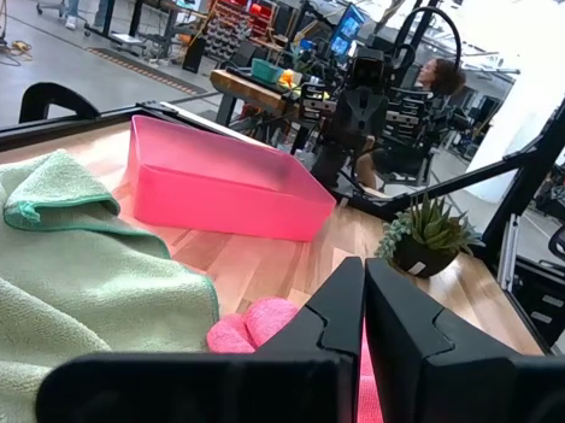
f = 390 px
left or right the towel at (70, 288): left
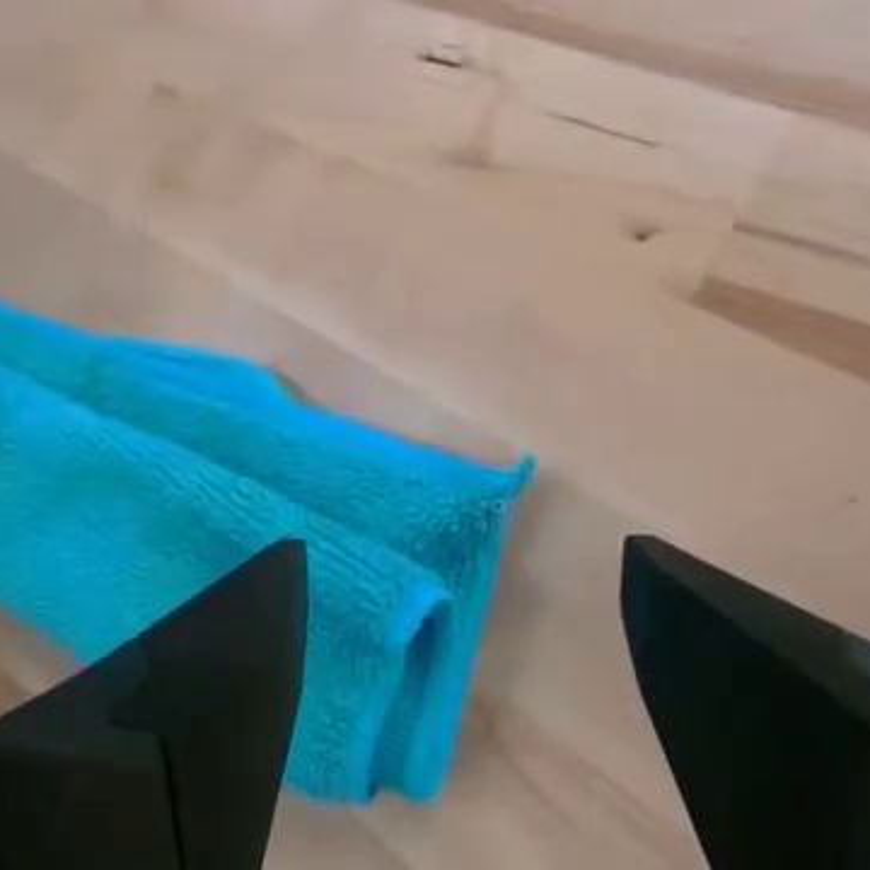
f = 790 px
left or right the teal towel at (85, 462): left
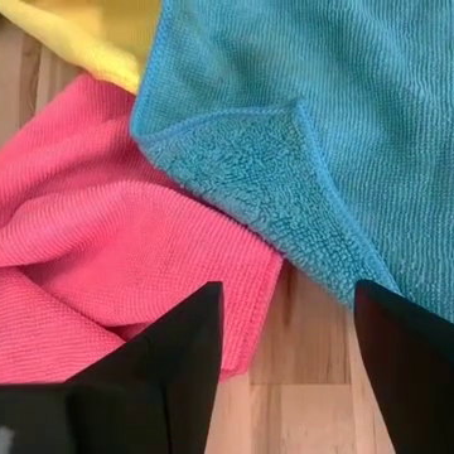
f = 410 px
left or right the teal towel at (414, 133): right
